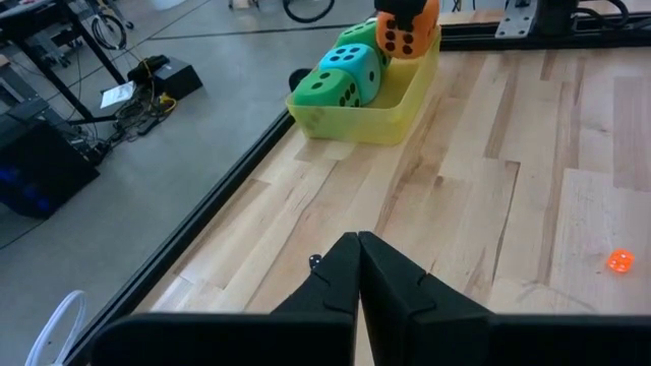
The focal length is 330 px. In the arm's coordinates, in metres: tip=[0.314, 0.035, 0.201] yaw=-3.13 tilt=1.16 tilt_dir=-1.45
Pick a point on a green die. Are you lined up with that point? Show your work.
Green die: at (327, 87)
Spot straight below the gripper: below the picture
Gap right in the picture ≈ -0.047 m
Gap up in the picture ≈ 0.375 m
Picture right, in the arm's axes = (cos(yaw), sin(yaw)) = (cos(-3.13), sin(-3.13)) = (-1.000, -0.012)
Picture up, in the arm's axes = (-sin(yaw), cos(yaw)) = (0.012, -1.000)
Move = gap right · picture right + gap up · picture up = -0.047 · (-1.000, -0.012) + 0.375 · (0.012, -1.000) = (0.052, -0.374) m
New position = tip + move = (0.314, 0.035) + (0.052, -0.374) = (0.366, -0.339) m
Length of the move = √(0.052² + (-0.374)²) = 0.378 m
Lined up (within 0.02 m)? 0.378 ≥ 0.02, so no
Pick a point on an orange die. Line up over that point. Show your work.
Orange die: at (405, 44)
Spot straight below the gripper: below the picture
Gap right in the picture ≈ 0.072 m
Gap up in the picture ≈ 0.391 m
Picture right, in the arm's axes = (cos(yaw), sin(yaw)) = (cos(-3.13), sin(-3.13)) = (-1.000, -0.012)
Picture up, in the arm's axes = (-sin(yaw), cos(yaw)) = (0.012, -1.000)
Move = gap right · picture right + gap up · picture up = 0.072 · (-1.000, -0.012) + 0.391 · (0.012, -1.000) = (-0.067, -0.392) m
New position = tip + move = (0.314, 0.035) + (-0.067, -0.392) = (0.247, -0.357) m
Length of the move = √((-0.067)² + (-0.392)²) = 0.398 m
Lined up to begin with (within 0.02 m)? 0.398 ≥ 0.02, so no
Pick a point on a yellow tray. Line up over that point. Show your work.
Yellow tray: at (376, 123)
Spot straight below the gripper: below the picture
Gap right in the picture ≈ 0.014 m
Gap up in the picture ≈ 0.319 m
Picture right, in the arm's axes = (cos(yaw), sin(yaw)) = (cos(-3.13), sin(-3.13)) = (-1.000, -0.012)
Picture up, in the arm's axes = (-sin(yaw), cos(yaw)) = (0.012, -1.000)
Move = gap right · picture right + gap up · picture up = 0.014 · (-1.000, -0.012) + 0.319 · (0.012, -1.000) = (-0.010, -0.319) m
New position = tip + move = (0.314, 0.035) + (-0.010, -0.319) = (0.304, -0.284) m
Length of the move = √((-0.010)² + (-0.319)²) = 0.319 m
Lined up to begin with (within 0.02 m)? 0.319 ≥ 0.02, so no
